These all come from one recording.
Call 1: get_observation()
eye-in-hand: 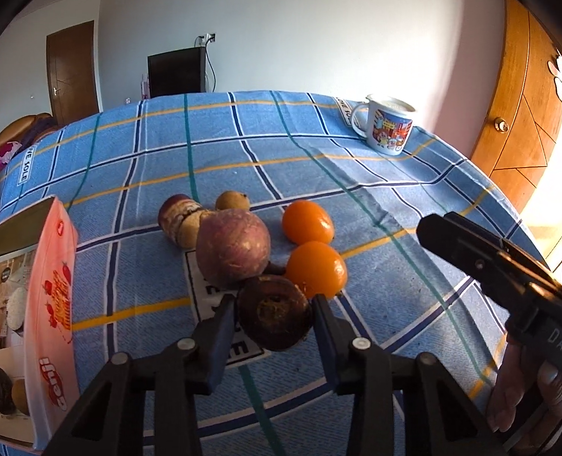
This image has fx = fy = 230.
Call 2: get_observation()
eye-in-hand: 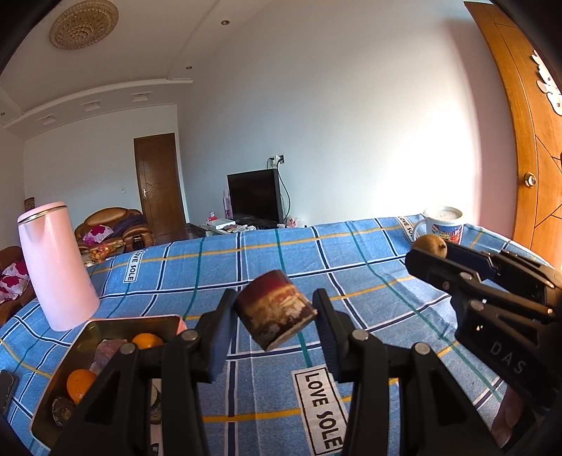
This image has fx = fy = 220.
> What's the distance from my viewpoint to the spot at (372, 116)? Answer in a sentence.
The distance from the camera to the spot at (372, 116) comes out to 101.5 cm.
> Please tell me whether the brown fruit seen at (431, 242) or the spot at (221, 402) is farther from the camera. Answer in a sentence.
Given the brown fruit seen at (431, 242) and the spot at (221, 402), the farther one from the lens is the spot at (221, 402).
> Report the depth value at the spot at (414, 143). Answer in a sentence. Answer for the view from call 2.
The distance between the lens and the spot at (414, 143) is 88.9 cm.
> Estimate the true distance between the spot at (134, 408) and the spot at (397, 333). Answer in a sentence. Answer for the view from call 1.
The Euclidean distance from the spot at (134, 408) to the spot at (397, 333) measures 15.3 cm.
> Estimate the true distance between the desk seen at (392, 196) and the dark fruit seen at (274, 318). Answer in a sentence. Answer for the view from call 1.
distance from the desk seen at (392, 196) to the dark fruit seen at (274, 318) is roughly 22.3 cm
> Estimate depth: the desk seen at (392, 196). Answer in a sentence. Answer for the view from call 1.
Relative to the camera, the desk seen at (392, 196) sits at a depth of 25.6 cm.
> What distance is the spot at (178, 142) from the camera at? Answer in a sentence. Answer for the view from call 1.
The spot at (178, 142) sits 28.3 cm from the camera.
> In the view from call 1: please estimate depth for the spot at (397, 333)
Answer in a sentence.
As far as I can tell, the spot at (397, 333) is 12.9 cm from the camera.
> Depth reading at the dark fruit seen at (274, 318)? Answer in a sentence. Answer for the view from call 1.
Looking through the camera, the dark fruit seen at (274, 318) is about 10.4 cm away.
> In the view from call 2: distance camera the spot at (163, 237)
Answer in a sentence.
The spot at (163, 237) lies at roughly 380.4 cm from the camera.
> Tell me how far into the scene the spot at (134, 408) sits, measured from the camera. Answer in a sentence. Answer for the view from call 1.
From the lens, the spot at (134, 408) is about 4.4 cm away.
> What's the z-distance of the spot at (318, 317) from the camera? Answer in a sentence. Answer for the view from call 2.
The z-distance from the camera to the spot at (318, 317) is 9.9 cm.
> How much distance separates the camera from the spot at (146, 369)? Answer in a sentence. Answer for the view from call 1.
The picture puts the spot at (146, 369) at a depth of 6.0 cm.
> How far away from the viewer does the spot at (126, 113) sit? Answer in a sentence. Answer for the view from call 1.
From the lens, the spot at (126, 113) is about 27.3 cm away.
